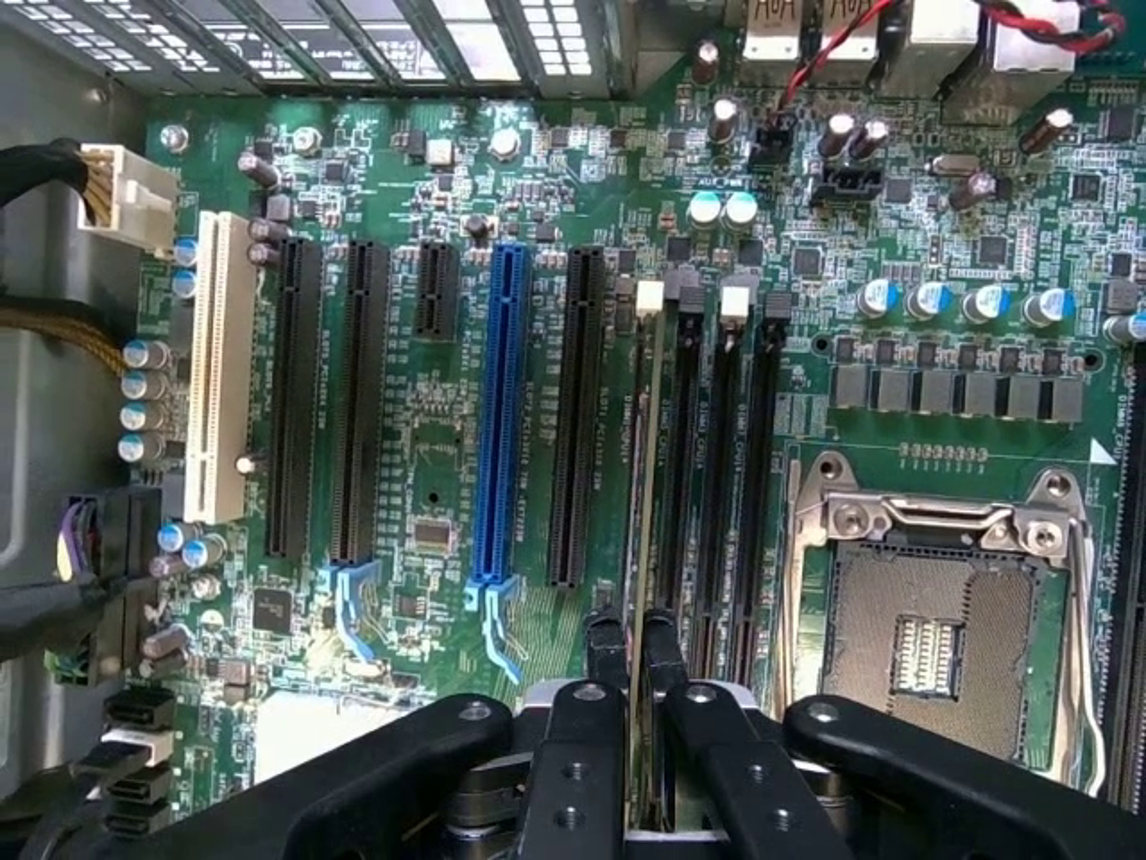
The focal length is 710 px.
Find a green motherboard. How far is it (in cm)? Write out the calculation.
Position in the image: (937, 412)
Edge pixels: (312, 445), (1128, 419)
Apparent size = sqrt((1128 - 312)^2 + (445 - 419)^2) = 816 px
Real size: about 21.6 cm
Distance from the camera = focal length * real size / apparent size = 710 * 21.6 / 816 = 18.8 cm
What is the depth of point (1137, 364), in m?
0.174
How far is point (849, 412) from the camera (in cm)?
18.4
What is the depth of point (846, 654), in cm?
18.3
